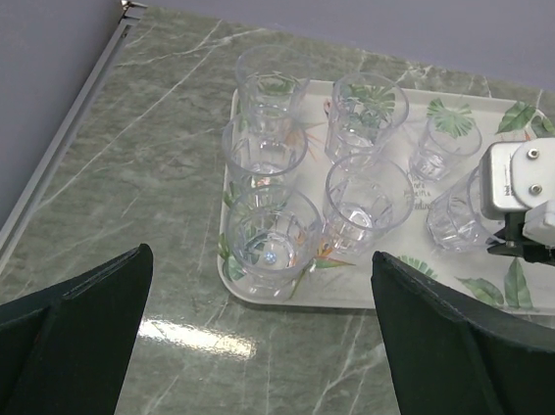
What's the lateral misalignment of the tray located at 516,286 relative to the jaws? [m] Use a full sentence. To be in line with the tray located at 516,286, the fingertips should slide 0.274 meters to the right.
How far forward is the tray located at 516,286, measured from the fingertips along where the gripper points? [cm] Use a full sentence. Looking down the gripper's axis, the fingertips are behind the tray located at 516,286 by 13.1 centimeters.
